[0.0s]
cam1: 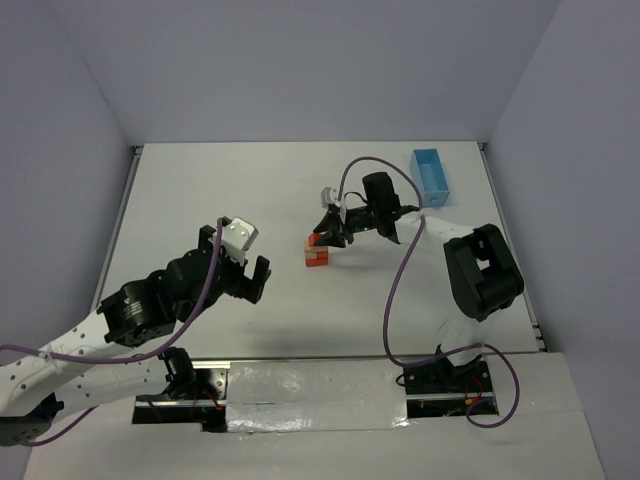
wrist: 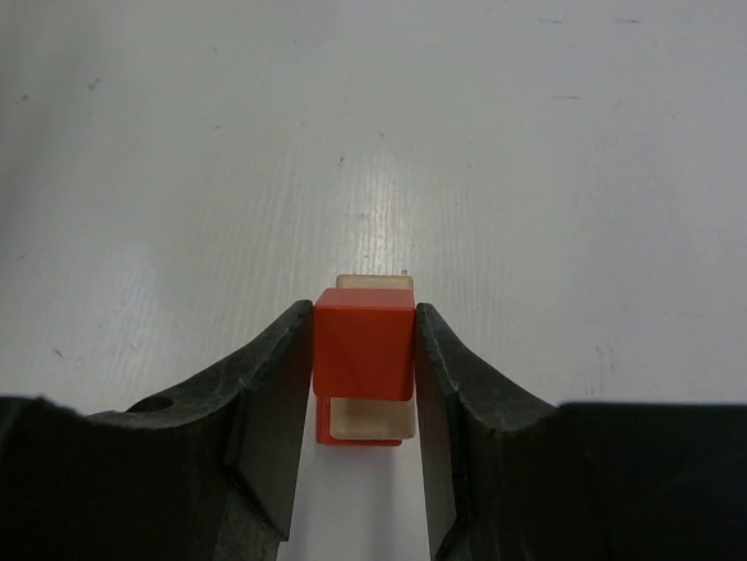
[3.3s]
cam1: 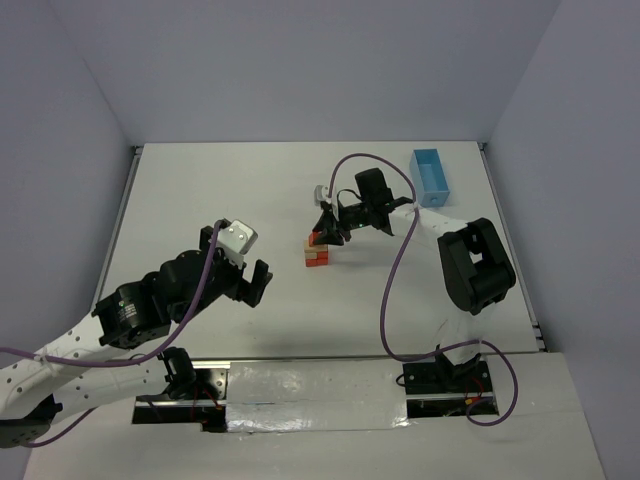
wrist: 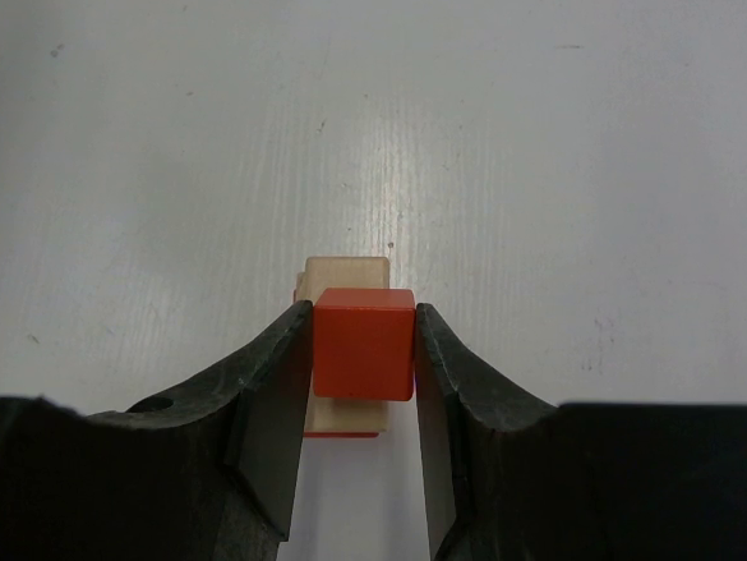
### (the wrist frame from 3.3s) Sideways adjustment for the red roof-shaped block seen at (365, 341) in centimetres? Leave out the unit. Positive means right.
0.1

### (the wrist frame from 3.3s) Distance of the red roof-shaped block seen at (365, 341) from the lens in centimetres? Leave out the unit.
14.4

